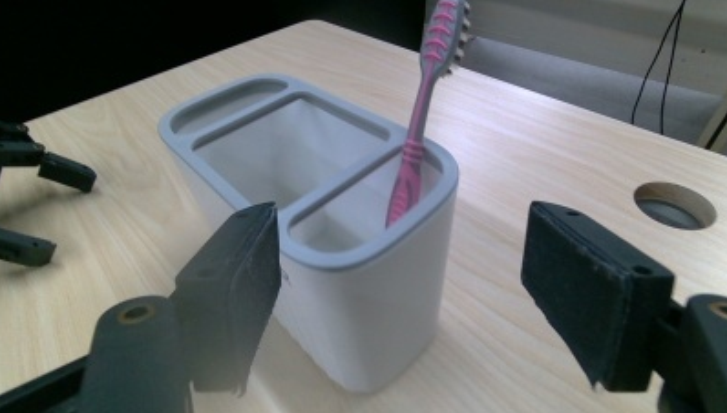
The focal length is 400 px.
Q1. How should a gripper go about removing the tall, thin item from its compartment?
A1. Grip the toothbrush gently by its exposed handle below the bristles and lift it straight up along its tilt, without tipping the holder.

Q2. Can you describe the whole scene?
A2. A white holder with a grey rim stands on a light wood-grain table, with a pink and grey toothbrush in one of its compartments. Black gripper fingers reach in from the bottom of the view, and more black robotic parts show at the left edge. The table has a round hole on the right, and dark cables hang behind it.

Q3. Does point (x=320, y=338) lie beyond 10cm of the camera? Return a boolean.
A3. true

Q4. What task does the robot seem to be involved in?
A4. It seems to be putting a toothbrush into a holder or taking it out.

